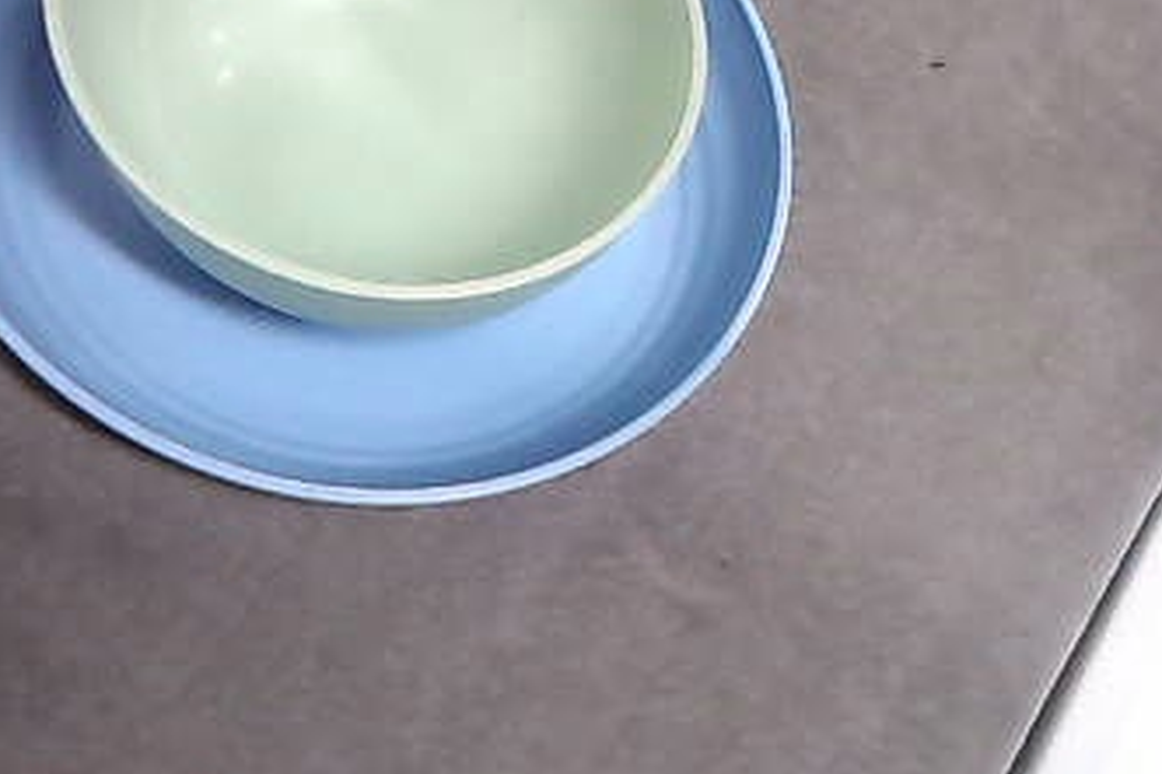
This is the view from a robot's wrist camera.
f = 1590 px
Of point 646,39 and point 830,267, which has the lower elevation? point 830,267
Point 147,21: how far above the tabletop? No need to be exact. roughly 26 mm
